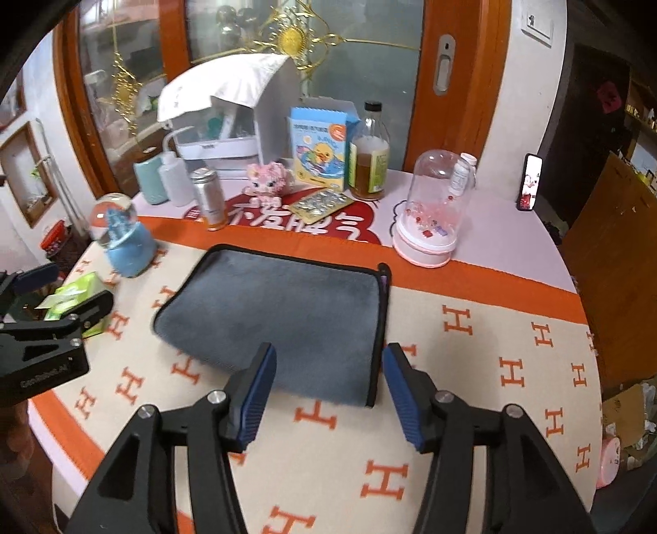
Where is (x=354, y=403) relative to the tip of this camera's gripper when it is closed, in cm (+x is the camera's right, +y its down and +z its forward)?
(2.5, 8.9, 10.9)

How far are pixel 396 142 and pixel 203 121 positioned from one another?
1.639 feet

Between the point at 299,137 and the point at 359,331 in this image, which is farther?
the point at 299,137

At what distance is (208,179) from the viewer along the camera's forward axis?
1.175 ft

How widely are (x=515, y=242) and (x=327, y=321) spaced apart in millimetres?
441

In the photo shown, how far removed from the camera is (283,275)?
0.35 metres

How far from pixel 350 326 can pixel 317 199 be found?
281 millimetres

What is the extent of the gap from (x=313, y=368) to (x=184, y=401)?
6.63 inches

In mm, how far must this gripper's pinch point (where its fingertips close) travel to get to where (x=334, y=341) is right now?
160

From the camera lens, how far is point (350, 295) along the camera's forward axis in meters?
0.33

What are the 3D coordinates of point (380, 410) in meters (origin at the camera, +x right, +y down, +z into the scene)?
(0.057, 0.142, 0.250)

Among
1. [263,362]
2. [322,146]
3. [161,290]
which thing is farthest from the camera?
[322,146]

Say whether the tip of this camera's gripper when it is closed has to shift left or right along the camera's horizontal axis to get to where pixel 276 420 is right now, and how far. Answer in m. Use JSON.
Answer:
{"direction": "left", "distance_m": 0.059}

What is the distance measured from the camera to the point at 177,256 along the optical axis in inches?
15.36

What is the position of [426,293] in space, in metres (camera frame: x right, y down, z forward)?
(0.141, 0.017, 0.346)

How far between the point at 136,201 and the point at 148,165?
0.565ft

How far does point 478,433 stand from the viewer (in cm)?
6.2

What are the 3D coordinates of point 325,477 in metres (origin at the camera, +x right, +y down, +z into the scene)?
(-0.004, 0.202, 0.204)

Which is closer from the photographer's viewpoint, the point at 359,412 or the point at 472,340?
the point at 359,412

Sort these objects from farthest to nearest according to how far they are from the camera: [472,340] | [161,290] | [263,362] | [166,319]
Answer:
[161,290], [472,340], [166,319], [263,362]

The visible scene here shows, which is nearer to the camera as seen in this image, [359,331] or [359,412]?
[359,412]

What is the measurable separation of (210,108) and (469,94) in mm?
611

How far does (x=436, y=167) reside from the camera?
281mm

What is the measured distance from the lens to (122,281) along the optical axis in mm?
355

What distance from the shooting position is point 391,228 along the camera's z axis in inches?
17.22

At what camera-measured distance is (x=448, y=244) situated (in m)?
0.35

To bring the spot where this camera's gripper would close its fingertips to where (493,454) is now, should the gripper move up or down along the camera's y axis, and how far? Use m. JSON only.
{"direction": "down", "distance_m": 0.021}
